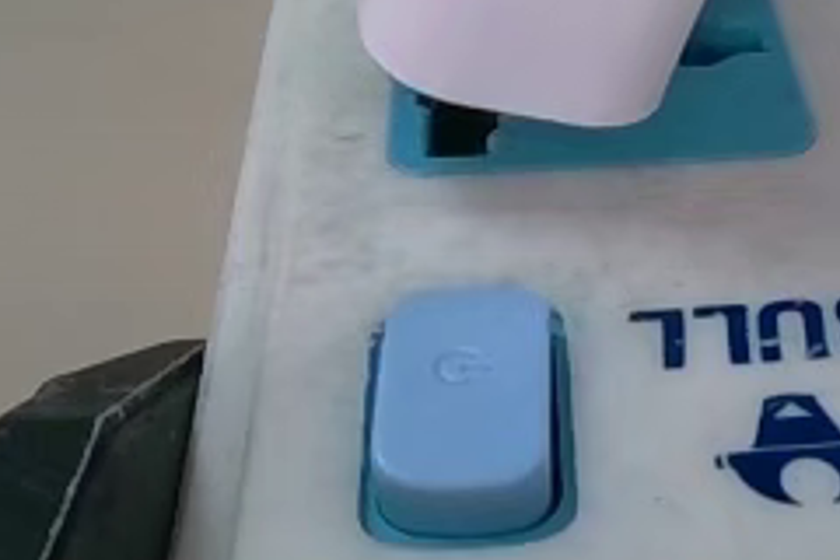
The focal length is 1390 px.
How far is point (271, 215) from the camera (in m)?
0.100
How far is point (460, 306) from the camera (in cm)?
8.7
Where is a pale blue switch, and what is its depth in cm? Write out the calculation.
Pixel: (467, 358)
Edge pixels: (372, 413), (554, 413)
Size in the image = 554 - 372 = 182 px
Actual size ≈ 1.1 cm
Depth = focal length × actual size / size in the image = 1390 × 1.1 / 182 = 8.4 cm
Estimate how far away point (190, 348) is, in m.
0.091
